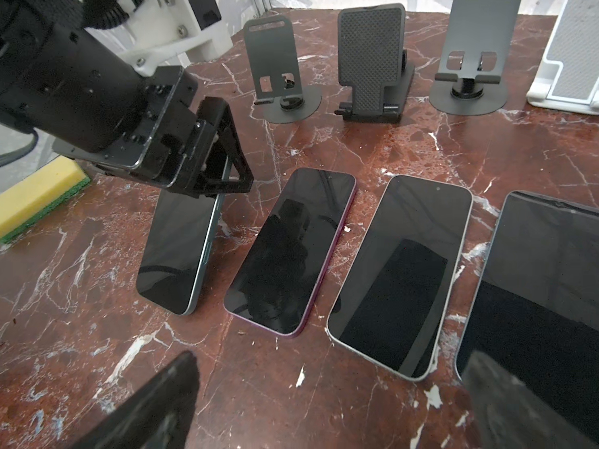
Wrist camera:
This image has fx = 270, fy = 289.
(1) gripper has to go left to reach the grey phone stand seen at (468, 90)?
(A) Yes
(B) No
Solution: B
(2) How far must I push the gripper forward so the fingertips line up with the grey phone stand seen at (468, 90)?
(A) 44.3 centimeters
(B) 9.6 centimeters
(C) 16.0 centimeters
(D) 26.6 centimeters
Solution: D
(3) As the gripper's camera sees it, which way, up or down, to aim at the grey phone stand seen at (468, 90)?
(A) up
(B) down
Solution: A
